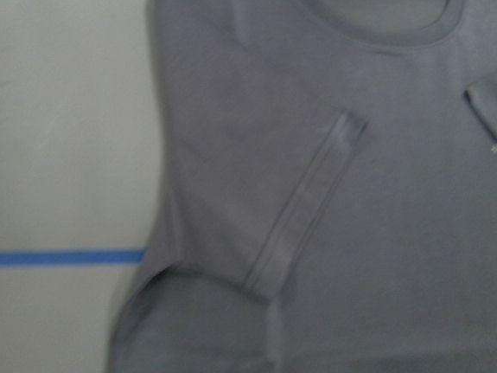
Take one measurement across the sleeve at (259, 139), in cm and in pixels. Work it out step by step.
True size ≈ 13.6 cm
Edges: (166, 133), (355, 146)
Size in the image = √((355 - 166)² + (146 - 133)²) = 189 px
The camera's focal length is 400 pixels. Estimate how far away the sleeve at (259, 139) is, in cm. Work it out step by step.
Distance = focal length × true size / size in the image = 400 × 13.6 / 189 = 28.8 cm
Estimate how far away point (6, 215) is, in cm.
25.8
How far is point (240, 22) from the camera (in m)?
0.308
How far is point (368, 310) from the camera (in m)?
0.271
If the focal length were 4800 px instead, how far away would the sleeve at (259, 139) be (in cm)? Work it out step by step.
Distance = focal length × true size / size in the image = 4800 × 13.6 / 189 = 345.4 cm
